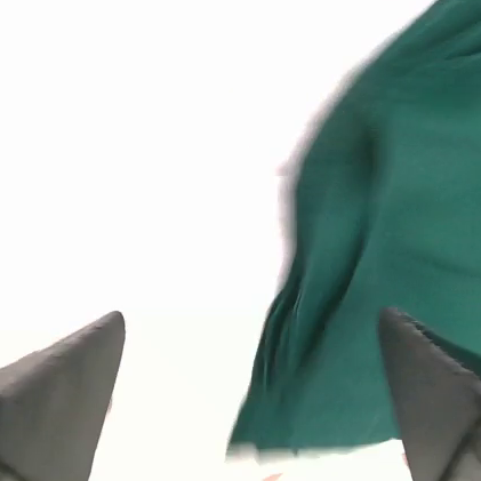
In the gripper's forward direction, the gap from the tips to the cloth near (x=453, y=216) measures 8.8 cm.
